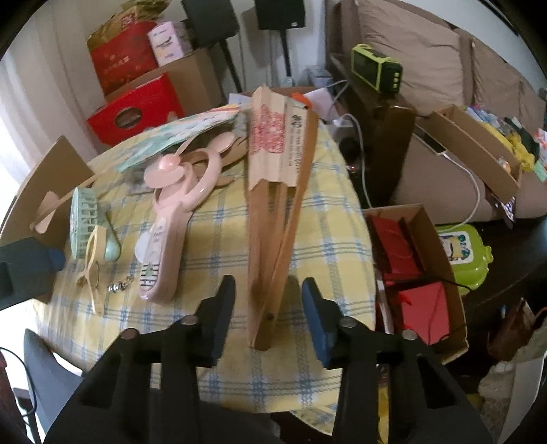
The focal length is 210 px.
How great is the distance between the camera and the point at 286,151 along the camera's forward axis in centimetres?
18.9

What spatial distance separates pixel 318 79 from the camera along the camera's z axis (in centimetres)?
64.9

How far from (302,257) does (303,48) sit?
104.9cm

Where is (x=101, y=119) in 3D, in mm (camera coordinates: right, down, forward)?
(-558, -359, 469)

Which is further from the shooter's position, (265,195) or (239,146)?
(239,146)

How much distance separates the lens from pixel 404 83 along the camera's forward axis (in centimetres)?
49.1

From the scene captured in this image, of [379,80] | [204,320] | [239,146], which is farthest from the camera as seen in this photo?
[379,80]

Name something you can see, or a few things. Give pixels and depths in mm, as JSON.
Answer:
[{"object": "dark side table", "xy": [386, 116], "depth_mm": 313}]

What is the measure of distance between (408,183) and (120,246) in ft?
1.793

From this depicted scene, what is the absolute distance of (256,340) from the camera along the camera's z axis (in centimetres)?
10.4

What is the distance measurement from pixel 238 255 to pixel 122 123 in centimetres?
68.2

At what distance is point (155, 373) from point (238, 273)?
10.5 cm

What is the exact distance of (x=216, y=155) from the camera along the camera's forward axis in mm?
186

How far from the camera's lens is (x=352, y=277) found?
0.139 metres

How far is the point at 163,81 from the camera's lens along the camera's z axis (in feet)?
1.487

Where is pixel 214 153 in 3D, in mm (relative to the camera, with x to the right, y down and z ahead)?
(-51, -69, 187)

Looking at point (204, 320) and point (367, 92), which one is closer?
point (204, 320)

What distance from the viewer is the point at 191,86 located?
1.798 feet
